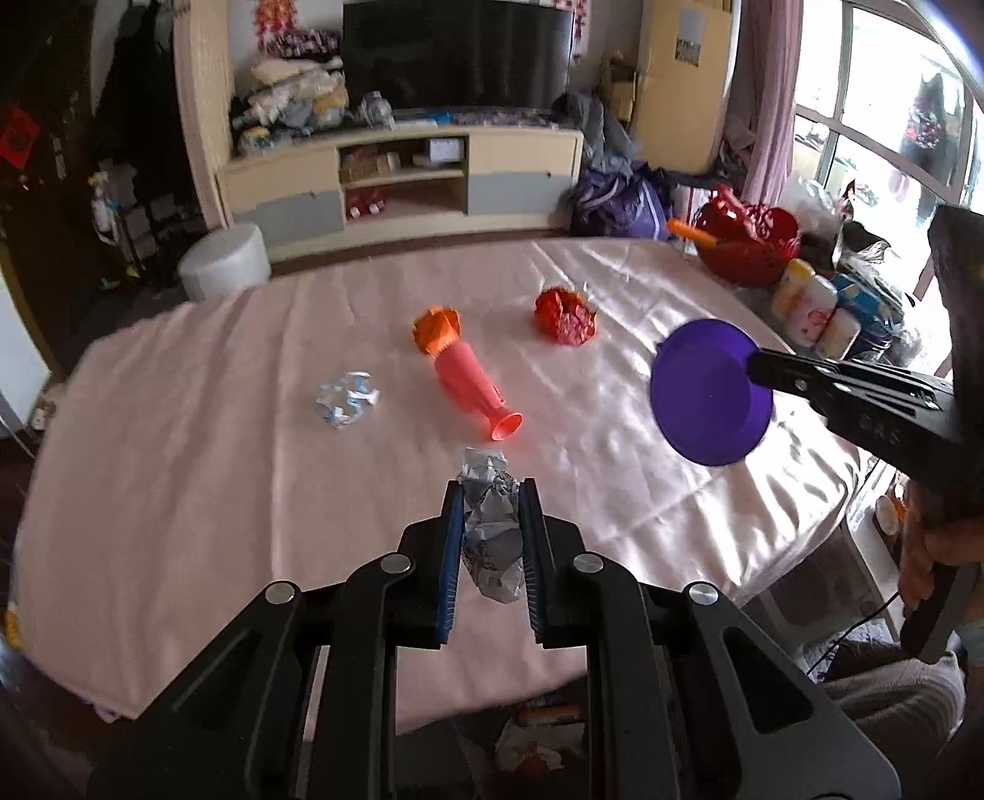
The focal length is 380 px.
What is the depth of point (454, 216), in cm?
144.3
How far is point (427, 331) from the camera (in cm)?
35.9
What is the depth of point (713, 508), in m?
0.257
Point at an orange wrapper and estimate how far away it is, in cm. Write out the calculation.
Position in the image: (435, 326)
Endpoints: (416, 345), (458, 313)
Size in the image = √((458 − 416)² + (345 − 313)²) = 53 px
Physical size ≈ 5.2 cm
Depth = focal length × physical size / size in the image = 380 × 5.2 / 53 = 37.3 cm
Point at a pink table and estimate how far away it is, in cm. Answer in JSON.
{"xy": [185, 480], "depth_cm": 24.1}
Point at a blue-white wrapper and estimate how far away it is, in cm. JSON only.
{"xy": [348, 396], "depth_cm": 29.5}
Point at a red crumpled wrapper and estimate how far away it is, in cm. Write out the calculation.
Position in the image: (565, 317)
Endpoints: (534, 314), (596, 318)
Size in the image = √((596 − 534)² + (318 − 314)²) = 62 px
Physical size ≈ 6.5 cm
Depth = focal length × physical size / size in the image = 380 × 6.5 / 62 = 39.8 cm
